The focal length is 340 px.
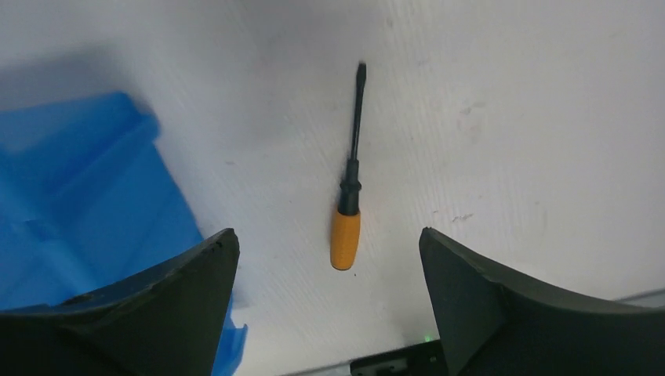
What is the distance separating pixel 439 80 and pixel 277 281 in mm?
222

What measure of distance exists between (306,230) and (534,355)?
229mm

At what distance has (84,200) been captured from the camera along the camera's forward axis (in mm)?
155

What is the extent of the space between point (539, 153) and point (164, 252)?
271 mm

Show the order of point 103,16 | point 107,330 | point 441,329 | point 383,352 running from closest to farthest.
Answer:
point 107,330 < point 441,329 < point 103,16 < point 383,352

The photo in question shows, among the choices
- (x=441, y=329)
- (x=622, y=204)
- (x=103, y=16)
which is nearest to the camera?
(x=441, y=329)

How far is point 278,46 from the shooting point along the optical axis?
0.662 feet

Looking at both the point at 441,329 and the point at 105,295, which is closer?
the point at 105,295

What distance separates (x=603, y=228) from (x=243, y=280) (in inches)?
12.74

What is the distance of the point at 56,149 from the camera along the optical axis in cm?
14.7

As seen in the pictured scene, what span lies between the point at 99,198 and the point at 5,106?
4.91 inches

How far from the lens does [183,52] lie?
0.202 metres

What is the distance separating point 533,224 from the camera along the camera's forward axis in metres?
0.287

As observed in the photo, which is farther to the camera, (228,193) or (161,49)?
(228,193)

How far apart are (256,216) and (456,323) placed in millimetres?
200

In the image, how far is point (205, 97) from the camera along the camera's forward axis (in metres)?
0.218

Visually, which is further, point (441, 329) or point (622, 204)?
point (622, 204)

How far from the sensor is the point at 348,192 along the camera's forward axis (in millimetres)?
249

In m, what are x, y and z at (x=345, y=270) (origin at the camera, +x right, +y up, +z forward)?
(0.011, -0.073, 0.313)

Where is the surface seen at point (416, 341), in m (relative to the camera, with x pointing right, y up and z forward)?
(0.094, -0.170, 0.382)

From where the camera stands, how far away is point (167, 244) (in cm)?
22.4

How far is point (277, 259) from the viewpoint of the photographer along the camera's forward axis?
0.302m

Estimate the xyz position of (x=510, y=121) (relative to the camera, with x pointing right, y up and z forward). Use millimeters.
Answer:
(123, 48, 232)
